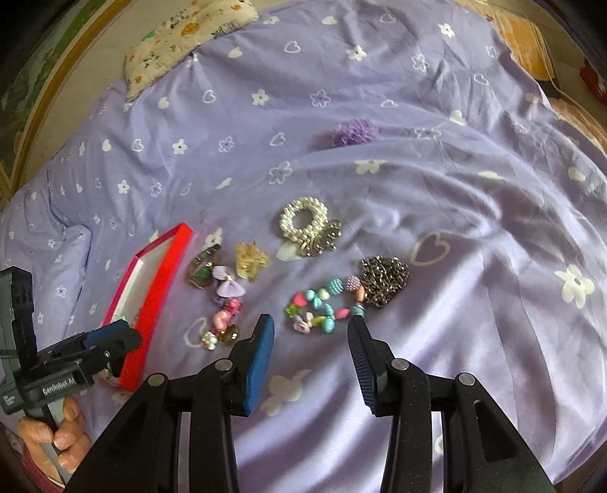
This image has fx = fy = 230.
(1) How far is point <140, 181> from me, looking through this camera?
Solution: about 0.521 m
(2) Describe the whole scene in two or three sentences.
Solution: Several small accessories, including beaded bracelets, hair clips and metal chains, are laid out on a patterned sheet with hearts and flowers. A red-edged box with a pale inside lies to their left, and a fluffy round item sits farther back. Dark gripper jaws reach in from the bottom, and a hand holds another gripper device at the left.
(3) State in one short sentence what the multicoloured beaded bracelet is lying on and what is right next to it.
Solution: It is lying on the purple bedspread, next to a bunched-up metal chain.
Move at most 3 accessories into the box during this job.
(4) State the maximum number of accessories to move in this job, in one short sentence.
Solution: At most 3 accessories should be moved.
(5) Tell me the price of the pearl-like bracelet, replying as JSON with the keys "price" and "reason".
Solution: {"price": null, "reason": "The photo doesn't show what the bracelet cost."}
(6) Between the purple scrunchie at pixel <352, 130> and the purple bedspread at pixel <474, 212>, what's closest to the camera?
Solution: the purple bedspread
